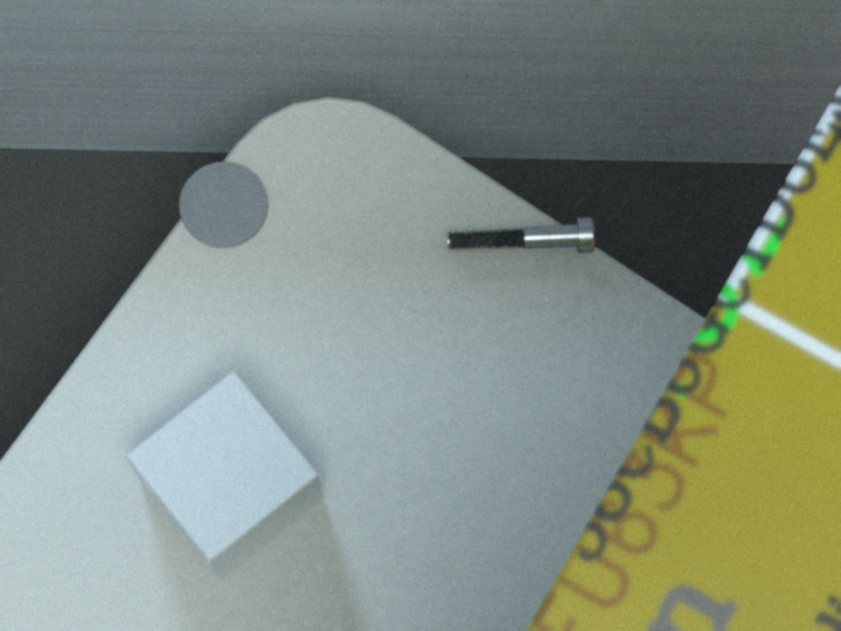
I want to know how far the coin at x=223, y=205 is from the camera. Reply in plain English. The z-distance from the camera to the coin at x=223, y=205 is 24.5 inches.
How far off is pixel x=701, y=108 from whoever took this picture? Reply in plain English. The distance from the camera to pixel x=701, y=108 is 27.5 inches.
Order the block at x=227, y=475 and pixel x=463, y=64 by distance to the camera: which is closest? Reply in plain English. The block at x=227, y=475 and pixel x=463, y=64 differ in depth, and the closer of them is the block at x=227, y=475.
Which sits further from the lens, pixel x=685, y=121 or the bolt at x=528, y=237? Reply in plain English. Of the pair the bolt at x=528, y=237 and pixel x=685, y=121, the one farther out is pixel x=685, y=121.
